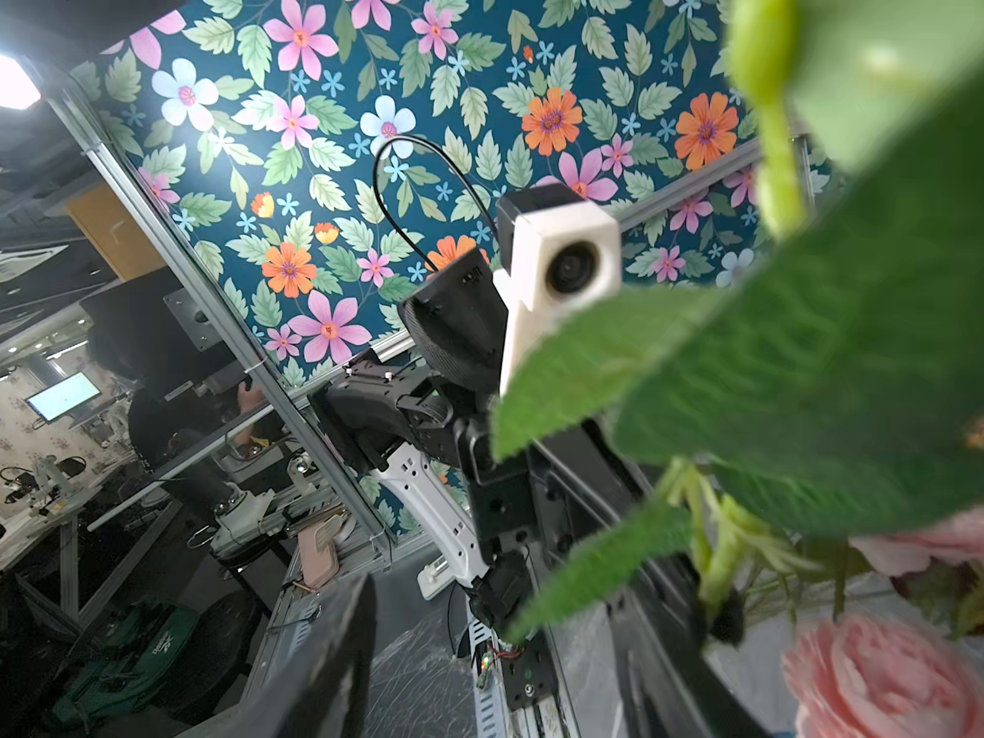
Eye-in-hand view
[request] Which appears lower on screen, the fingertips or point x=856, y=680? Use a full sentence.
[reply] In the photo, point x=856, y=680 appears lower than the fingertips.
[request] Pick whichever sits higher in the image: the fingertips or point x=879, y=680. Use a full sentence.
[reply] The fingertips are higher in the image.
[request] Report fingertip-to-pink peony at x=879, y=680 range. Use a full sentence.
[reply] The pink peony at x=879, y=680 is located 7.3 in from the end effector's fingertips.
